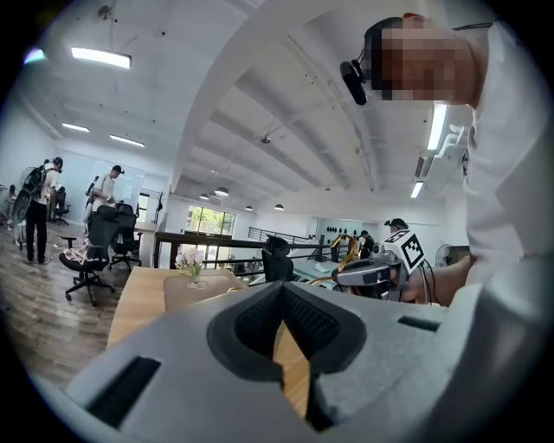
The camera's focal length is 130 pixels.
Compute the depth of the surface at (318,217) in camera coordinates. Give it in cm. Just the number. 600.2
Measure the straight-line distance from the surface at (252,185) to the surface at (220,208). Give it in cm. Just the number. 204.1
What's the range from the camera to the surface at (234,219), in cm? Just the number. 678.2
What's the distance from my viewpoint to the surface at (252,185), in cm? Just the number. 627.8
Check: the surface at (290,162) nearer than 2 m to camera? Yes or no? No
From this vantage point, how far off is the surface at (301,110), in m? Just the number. 2.250
